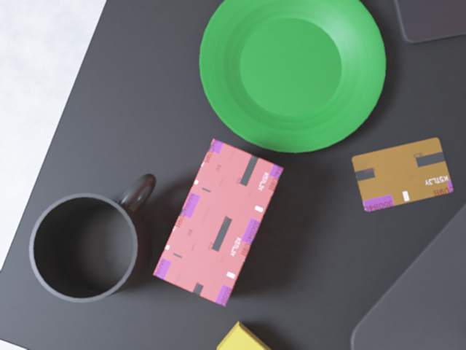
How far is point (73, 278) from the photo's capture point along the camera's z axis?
50.5cm

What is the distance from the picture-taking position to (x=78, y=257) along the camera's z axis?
511 mm

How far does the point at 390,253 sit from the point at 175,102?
0.818 feet

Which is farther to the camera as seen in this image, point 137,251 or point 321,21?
point 321,21

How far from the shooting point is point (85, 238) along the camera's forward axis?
0.514 m

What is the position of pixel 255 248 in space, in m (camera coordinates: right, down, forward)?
(0.021, 0.069, 0.516)

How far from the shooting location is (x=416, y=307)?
49.8cm

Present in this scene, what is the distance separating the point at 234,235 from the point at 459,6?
321 millimetres

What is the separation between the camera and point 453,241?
1.659 ft

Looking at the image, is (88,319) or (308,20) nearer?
(88,319)

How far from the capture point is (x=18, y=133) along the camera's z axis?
116.2cm

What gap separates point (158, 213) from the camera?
0.520 meters

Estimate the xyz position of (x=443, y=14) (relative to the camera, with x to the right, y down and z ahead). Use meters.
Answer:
(0.206, -0.157, 0.537)

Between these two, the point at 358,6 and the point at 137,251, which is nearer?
the point at 137,251

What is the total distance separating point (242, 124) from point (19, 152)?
2.587 feet

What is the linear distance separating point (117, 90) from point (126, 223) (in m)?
0.130

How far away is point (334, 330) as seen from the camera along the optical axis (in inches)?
19.88
